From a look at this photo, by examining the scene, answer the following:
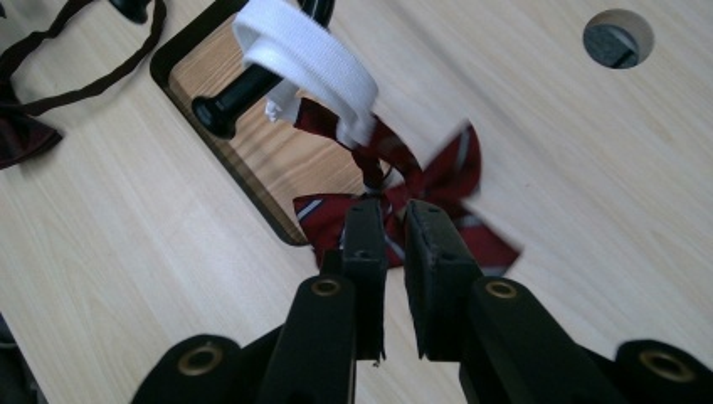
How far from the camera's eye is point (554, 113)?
27.3 centimetres

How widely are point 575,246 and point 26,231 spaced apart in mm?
441

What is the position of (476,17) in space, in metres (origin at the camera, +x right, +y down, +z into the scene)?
(0.097, -0.148, 0.293)

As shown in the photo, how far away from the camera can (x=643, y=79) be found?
269 mm

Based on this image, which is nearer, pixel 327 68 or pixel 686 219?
pixel 327 68

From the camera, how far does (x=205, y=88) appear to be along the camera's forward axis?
30.2 cm

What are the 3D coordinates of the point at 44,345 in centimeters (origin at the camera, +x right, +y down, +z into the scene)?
(-25.1, 11.6, 29.3)

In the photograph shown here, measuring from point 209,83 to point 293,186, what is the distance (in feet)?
0.38

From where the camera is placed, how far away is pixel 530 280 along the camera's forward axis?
0.843 feet

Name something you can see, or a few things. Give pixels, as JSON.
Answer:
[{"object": "white band", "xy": [311, 58]}]

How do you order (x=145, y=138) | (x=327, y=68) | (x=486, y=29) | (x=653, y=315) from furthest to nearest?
(x=145, y=138) → (x=486, y=29) → (x=653, y=315) → (x=327, y=68)

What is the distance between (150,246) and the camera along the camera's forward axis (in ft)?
0.97

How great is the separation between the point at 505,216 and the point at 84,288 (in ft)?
1.11

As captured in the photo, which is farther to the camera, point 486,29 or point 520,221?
point 486,29

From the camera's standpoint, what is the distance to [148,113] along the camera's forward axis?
315 millimetres

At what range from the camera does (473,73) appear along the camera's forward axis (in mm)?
286

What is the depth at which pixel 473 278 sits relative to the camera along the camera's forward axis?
0.238 ft

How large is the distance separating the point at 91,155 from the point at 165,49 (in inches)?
4.49
